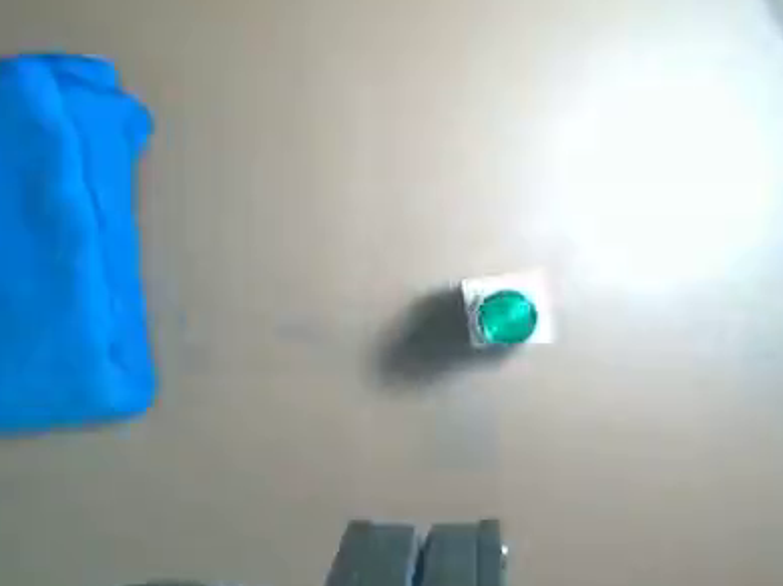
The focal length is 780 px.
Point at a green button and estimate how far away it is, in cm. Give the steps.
Pixel: (504, 316)
Endpoints: (476, 318), (537, 318)
Size in pixels = 537 - 476 = 61 px
Actual size ~ 2.4 cm
Distance from the camera = focal length * actual size / size in pixels = 780 * 2.4 / 61 = 30.7 cm
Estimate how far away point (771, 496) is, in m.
0.394
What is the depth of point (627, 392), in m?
0.391
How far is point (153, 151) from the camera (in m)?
0.385
